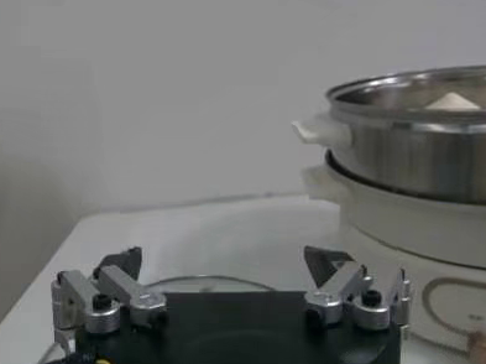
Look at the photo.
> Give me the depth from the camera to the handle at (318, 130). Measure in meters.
0.40 m
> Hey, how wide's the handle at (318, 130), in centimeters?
5 cm
